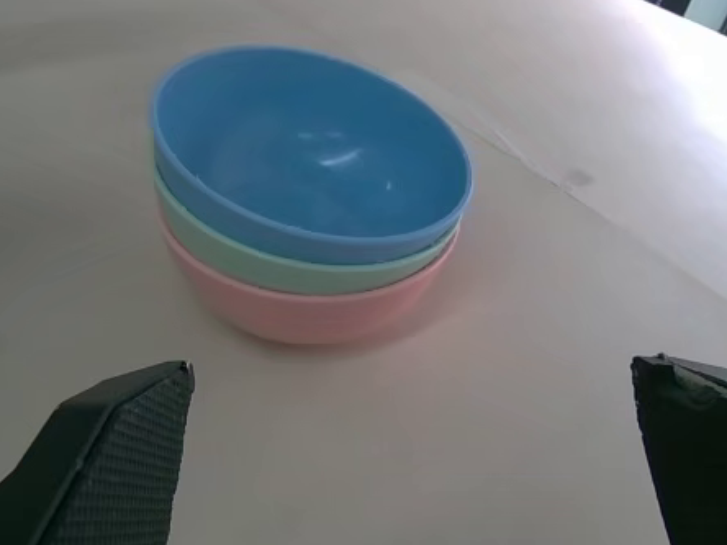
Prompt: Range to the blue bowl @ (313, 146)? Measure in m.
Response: 0.313 m

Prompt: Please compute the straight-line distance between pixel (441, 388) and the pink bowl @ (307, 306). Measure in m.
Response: 0.076 m

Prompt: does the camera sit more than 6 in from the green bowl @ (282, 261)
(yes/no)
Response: Yes

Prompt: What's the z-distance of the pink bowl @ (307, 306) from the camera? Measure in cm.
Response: 23.6 cm

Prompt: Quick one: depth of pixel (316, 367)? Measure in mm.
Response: 272 mm

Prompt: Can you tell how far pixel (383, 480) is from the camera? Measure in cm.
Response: 23.7 cm

